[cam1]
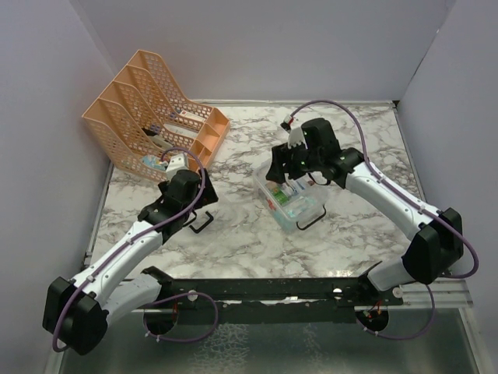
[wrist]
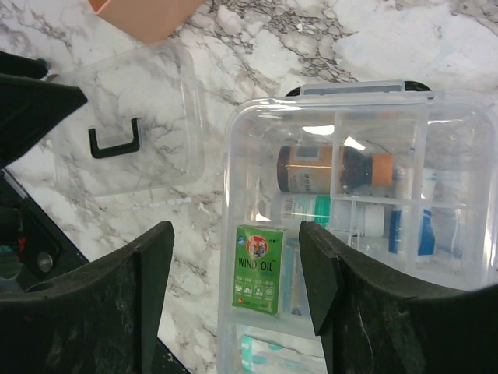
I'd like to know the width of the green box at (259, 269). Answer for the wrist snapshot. Approximately 3.2 cm
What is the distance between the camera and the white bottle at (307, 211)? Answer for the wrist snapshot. Approximately 27.7 cm
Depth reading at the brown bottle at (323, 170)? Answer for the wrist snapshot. Approximately 27.8 cm
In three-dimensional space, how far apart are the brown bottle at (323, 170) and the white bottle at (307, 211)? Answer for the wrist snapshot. Approximately 4.0 cm
